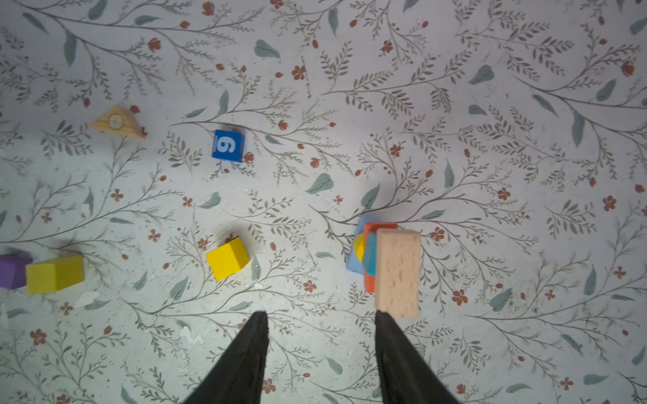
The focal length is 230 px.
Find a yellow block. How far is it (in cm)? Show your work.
Pixel: (358, 244)
Edges: (357, 257), (360, 232)
Apparent span = √((360 − 357)² + (257 − 232)²) = 25 px
Actual span ≈ 2.6 cm
Depth = focal length × actual span / apparent span = 230 × 2.6 / 25 = 23.9 cm
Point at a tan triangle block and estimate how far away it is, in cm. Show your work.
Pixel: (118, 121)
Edges: (117, 133), (122, 107)
Apparent span = √((122 − 117)² + (133 − 107)²) = 26 px
Actual span ≈ 2.8 cm
Depth = focal length × actual span / apparent span = 230 × 2.8 / 26 = 24.8 cm
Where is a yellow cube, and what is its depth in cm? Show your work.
Pixel: (227, 258)
Edges: (222, 246), (235, 273)
Apparent span = √((235 − 222)² + (273 − 246)²) = 30 px
Actual span ≈ 3.0 cm
Depth = focal length × actual span / apparent span = 230 × 3.0 / 30 = 23.0 cm
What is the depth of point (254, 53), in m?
0.266
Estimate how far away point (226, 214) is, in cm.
26.9
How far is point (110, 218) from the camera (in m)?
0.268
